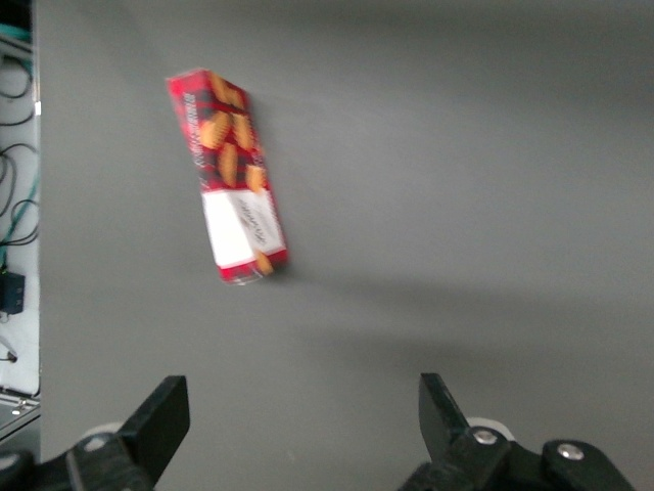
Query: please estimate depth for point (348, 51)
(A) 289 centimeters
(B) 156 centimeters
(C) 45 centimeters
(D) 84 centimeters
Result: (C) 45 centimeters
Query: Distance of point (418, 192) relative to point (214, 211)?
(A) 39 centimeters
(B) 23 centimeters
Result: (B) 23 centimeters
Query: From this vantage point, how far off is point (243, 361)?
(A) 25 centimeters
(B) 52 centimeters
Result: (B) 52 centimeters
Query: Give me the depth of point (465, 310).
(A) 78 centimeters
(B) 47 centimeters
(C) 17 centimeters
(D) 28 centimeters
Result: (B) 47 centimeters
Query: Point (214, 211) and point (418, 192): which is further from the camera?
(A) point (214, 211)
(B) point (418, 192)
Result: (B) point (418, 192)
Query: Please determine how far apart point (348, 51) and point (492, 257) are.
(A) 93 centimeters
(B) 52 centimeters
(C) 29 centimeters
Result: (C) 29 centimeters
